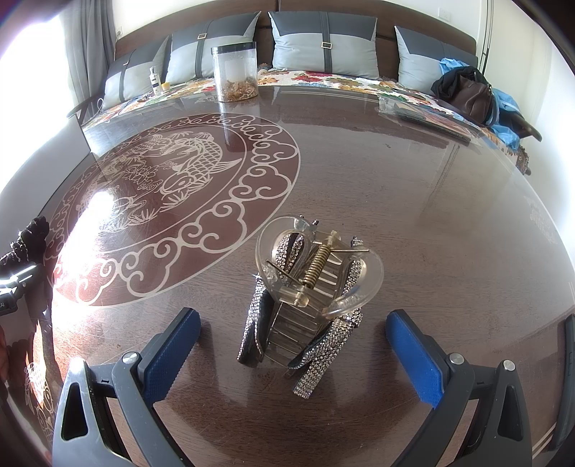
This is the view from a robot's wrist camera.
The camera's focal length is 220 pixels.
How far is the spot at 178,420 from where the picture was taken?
That's 0.077 m.

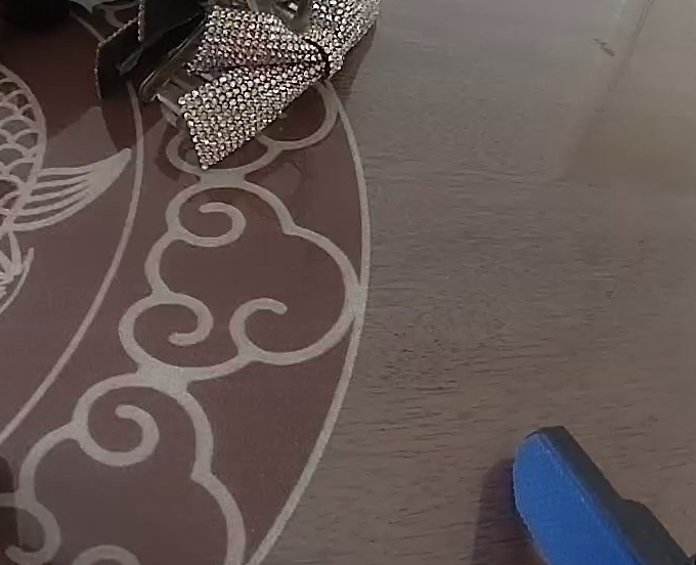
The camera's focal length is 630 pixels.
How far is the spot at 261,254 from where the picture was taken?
That's 0.139 m.

